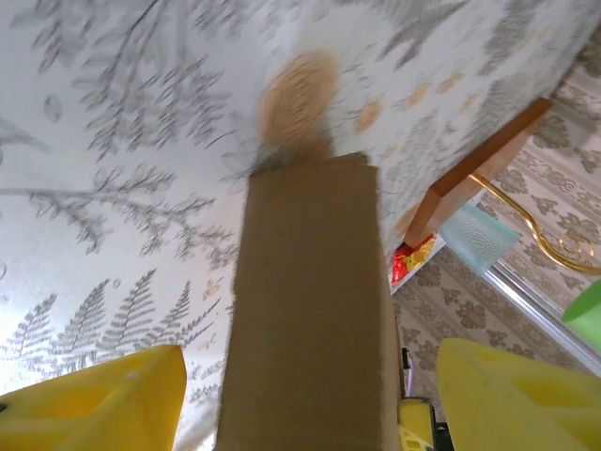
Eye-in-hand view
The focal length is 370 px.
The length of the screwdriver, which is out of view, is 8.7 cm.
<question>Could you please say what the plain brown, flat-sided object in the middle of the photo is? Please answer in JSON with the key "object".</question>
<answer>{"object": "a piece of cardboard or a cardboard box"}</answer>
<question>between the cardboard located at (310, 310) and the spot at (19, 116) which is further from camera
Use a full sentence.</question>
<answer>Between the cardboard located at (310, 310) and the spot at (19, 116), the object deeper in the scene is the cardboard located at (310, 310).</answer>
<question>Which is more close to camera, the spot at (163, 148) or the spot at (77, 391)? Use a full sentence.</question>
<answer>Weighing the spot at (163, 148) against the spot at (77, 391) for camera distance, the nearer is the spot at (77, 391).</answer>
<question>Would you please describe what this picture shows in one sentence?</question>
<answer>A brown cardboard object sits between two yellow gripper fingers over a pale surface with a botanical print, with a wooden edge, a curved gold-coloured piece and patterned wallpaper or fabric off to the right.</answer>
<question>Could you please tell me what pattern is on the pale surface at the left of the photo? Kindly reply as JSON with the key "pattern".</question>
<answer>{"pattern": "grey ferns and leafy sprigs"}</answer>
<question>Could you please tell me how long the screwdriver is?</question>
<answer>The screwdriver is 8.7 cm long.</answer>
